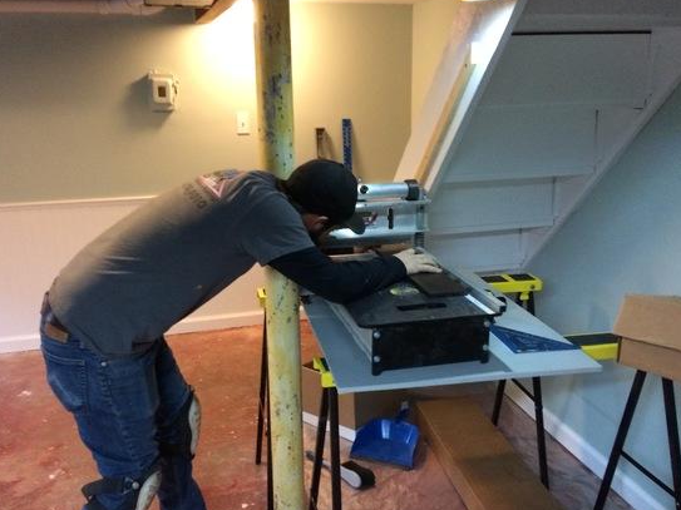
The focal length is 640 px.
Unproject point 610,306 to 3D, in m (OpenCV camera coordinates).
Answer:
(0.98, 0.19, 2.29)

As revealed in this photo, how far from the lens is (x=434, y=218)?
2276 millimetres

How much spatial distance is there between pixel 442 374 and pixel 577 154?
3.54 ft

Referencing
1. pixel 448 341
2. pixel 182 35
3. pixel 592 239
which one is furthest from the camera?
pixel 182 35

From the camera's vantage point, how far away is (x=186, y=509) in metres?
1.96

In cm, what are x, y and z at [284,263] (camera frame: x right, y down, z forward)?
(-13, 2, 149)

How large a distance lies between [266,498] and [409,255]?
1089mm

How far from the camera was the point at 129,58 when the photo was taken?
338 centimetres

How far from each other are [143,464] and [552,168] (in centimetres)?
156

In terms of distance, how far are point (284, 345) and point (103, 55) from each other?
2250mm

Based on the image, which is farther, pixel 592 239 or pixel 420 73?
pixel 420 73

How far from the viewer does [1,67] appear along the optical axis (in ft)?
10.7

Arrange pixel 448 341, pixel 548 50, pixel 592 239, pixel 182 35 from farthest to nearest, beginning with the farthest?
1. pixel 182 35
2. pixel 592 239
3. pixel 548 50
4. pixel 448 341

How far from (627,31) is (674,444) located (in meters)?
1.15

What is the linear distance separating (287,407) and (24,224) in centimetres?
228

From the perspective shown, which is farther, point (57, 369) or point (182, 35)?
point (182, 35)

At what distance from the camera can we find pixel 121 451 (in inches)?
65.3

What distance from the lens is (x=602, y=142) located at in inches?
82.6

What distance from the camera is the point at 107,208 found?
3.54 meters

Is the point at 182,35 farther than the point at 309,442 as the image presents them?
Yes

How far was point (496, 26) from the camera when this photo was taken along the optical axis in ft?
5.37

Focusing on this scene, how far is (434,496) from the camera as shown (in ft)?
7.40

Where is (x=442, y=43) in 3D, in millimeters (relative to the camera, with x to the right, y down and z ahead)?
(524, -1092, 3283)
